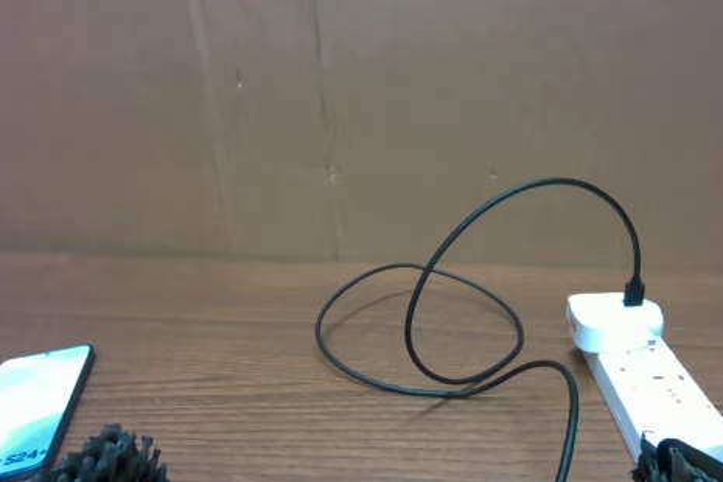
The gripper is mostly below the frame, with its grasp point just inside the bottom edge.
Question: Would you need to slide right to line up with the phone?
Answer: no

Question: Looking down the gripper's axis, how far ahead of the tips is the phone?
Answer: roughly 19.9 centimeters

